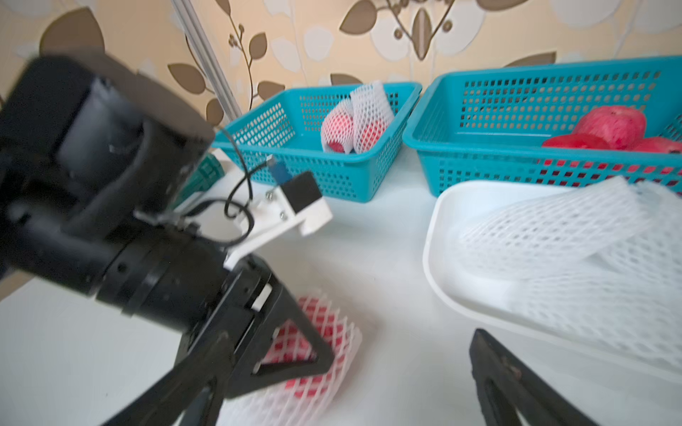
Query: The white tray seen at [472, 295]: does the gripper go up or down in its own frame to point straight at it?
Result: down
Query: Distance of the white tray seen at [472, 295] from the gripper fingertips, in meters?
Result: 0.204
